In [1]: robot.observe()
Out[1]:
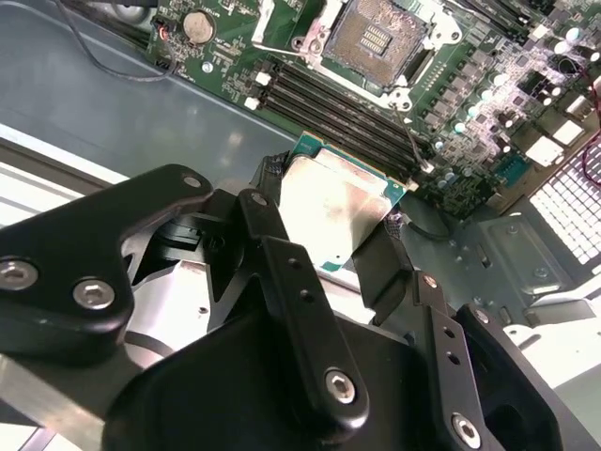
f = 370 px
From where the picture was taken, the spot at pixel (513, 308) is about 23cm away.
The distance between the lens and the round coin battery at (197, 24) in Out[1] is 25cm.
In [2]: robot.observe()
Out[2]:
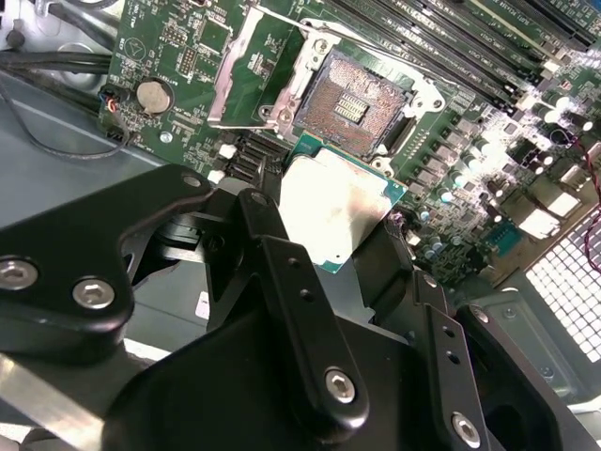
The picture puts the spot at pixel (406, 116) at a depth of 24cm.
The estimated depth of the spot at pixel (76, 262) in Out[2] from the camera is 6cm.
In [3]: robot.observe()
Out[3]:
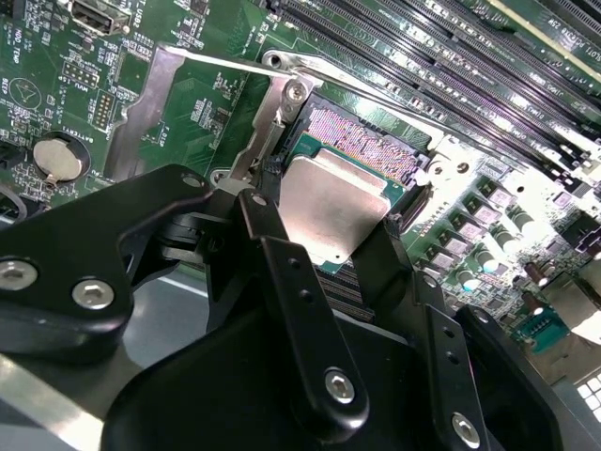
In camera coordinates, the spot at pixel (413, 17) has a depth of 13cm.
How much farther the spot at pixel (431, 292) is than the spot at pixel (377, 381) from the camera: 4cm.
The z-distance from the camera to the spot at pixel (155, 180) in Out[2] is 10cm.
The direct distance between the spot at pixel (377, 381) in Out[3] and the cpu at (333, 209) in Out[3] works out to 8cm.
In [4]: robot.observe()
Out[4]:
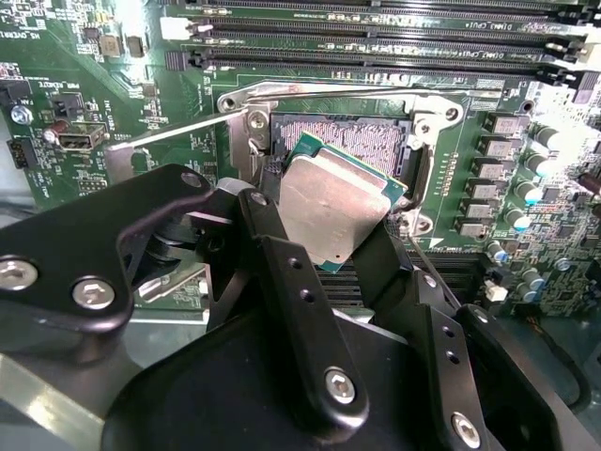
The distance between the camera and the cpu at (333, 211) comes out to 14cm.
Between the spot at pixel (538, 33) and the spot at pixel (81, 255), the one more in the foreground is the spot at pixel (81, 255).
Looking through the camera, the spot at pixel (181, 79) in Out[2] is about 23cm away.
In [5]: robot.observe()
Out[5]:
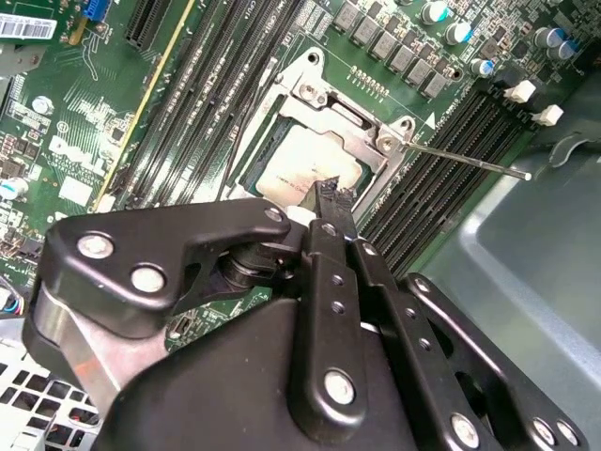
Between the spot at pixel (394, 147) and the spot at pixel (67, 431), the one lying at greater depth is the spot at pixel (67, 431).
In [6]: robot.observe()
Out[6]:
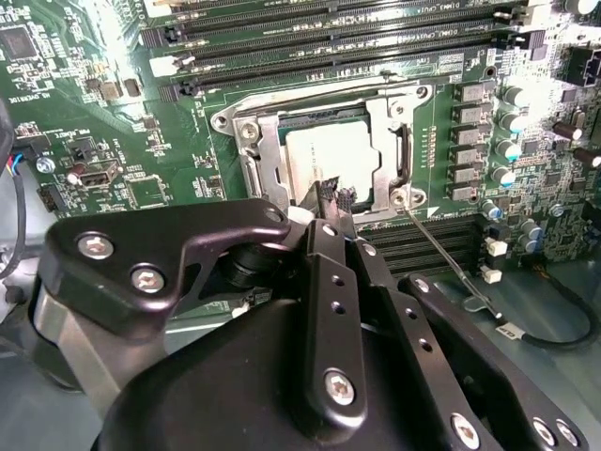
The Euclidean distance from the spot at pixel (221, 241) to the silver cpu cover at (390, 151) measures 11cm.
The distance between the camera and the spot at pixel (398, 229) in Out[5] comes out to 21cm.
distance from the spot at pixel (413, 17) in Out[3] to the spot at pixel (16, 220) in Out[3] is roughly 19cm
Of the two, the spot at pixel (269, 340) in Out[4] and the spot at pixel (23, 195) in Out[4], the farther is the spot at pixel (23, 195) in Out[4].
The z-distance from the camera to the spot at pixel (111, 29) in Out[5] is 16cm.
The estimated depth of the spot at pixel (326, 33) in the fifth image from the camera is 16cm.
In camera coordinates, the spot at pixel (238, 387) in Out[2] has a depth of 6cm.
